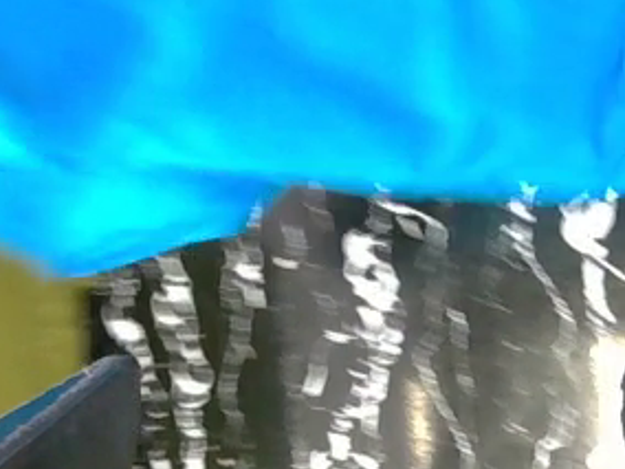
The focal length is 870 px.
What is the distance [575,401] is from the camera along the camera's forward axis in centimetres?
39.0

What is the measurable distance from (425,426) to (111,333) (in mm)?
268

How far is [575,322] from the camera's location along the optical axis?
15.49 inches

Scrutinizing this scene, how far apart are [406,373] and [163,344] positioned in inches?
7.71

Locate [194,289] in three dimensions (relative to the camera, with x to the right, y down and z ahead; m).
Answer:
(-0.075, 0.036, 0.565)

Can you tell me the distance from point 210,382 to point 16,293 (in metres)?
0.14

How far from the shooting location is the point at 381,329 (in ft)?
1.53

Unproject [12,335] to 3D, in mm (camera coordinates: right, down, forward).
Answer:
(-194, 66, 574)

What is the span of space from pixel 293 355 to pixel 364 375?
0.174 ft

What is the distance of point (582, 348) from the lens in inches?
15.36

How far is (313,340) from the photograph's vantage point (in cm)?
49.7

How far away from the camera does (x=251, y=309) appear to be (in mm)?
531

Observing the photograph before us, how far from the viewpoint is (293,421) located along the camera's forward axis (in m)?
0.50

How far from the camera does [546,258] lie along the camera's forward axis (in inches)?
15.93

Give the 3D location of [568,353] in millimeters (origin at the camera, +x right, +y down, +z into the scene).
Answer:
(120, 56, 394)

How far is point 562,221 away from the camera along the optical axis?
1.314ft

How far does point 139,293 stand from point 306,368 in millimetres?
158

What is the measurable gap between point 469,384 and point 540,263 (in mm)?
72
